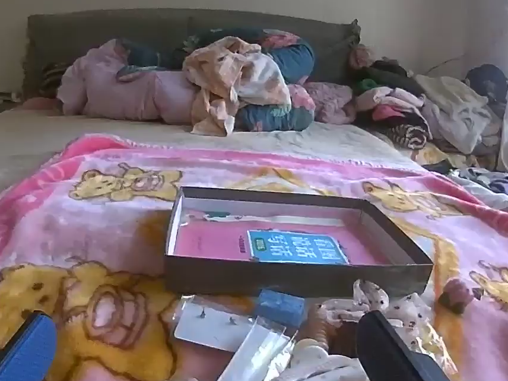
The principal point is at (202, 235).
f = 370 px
Q: Estimate where the earring card is relative to the camera in 3D, returning x, y, z in cm with axes x right, y down, z forward.
A: [0.6, 9.4, 29.7]
